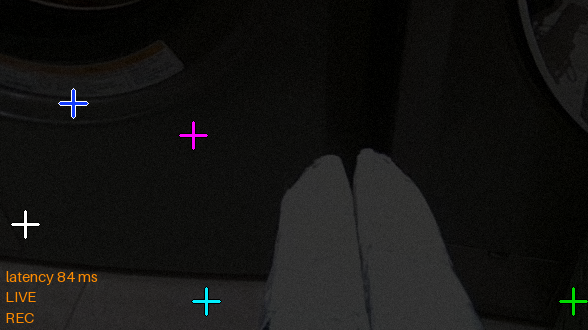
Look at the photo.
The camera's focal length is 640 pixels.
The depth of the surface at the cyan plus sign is 88.2 cm.
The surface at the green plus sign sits 62.3 cm from the camera.
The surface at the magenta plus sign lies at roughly 72.2 cm from the camera.
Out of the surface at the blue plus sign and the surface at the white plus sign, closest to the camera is the surface at the blue plus sign.
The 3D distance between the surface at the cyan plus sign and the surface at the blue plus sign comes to 33.2 cm.
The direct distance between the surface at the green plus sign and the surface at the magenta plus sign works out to 43.6 cm.
